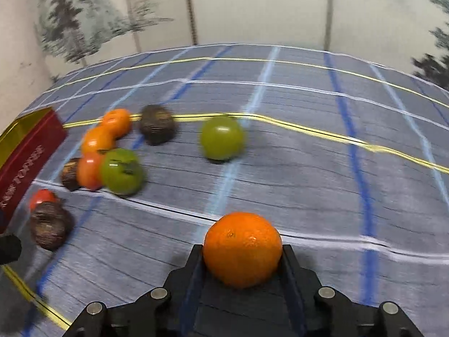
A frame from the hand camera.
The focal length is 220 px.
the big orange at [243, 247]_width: 4 centimetres
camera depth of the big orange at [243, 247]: 10 centimetres
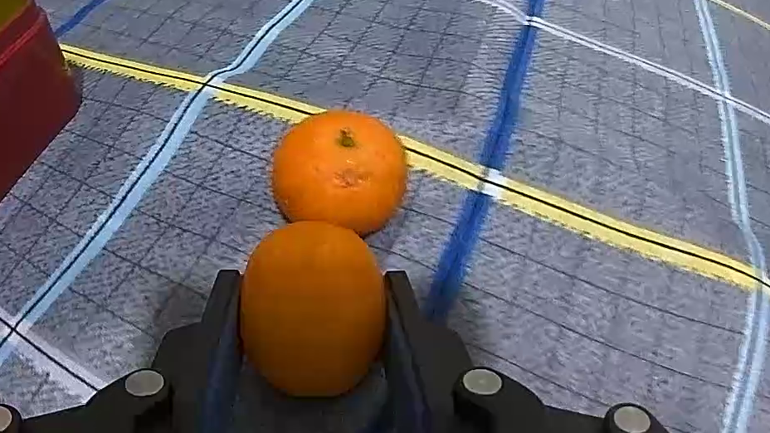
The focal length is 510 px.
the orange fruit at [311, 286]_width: 3 centimetres
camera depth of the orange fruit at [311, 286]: 10 centimetres
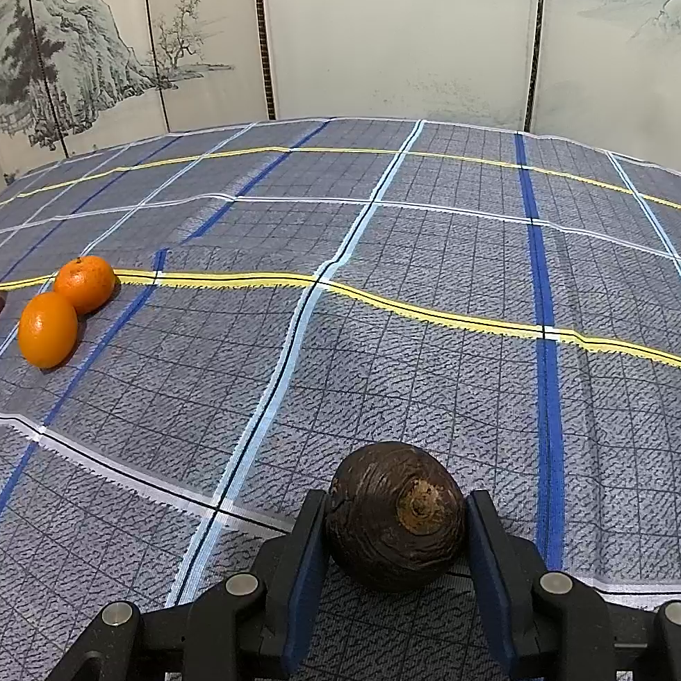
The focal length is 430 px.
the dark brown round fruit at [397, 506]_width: 3 centimetres
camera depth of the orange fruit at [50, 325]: 15 centimetres
